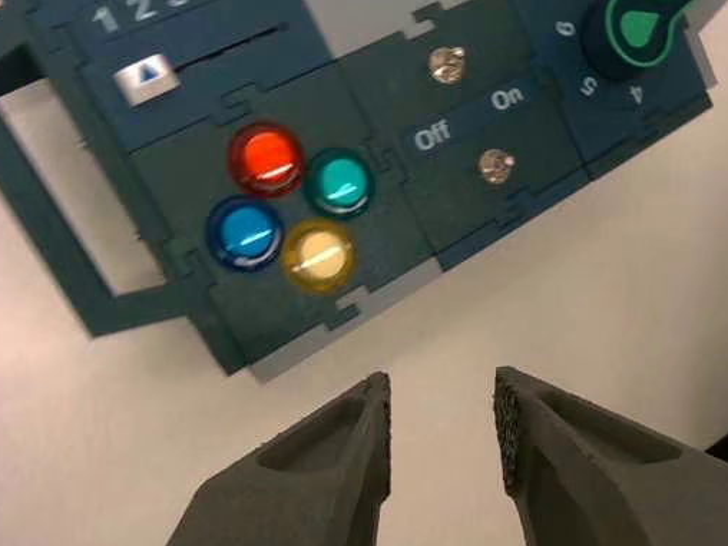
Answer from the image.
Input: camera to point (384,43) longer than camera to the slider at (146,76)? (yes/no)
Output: Yes
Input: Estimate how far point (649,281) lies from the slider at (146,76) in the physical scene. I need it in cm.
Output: 36 cm
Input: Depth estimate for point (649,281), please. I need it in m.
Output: 0.44 m
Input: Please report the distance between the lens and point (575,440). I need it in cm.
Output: 9 cm
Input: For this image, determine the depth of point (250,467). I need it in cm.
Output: 9 cm
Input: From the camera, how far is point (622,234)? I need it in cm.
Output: 43 cm
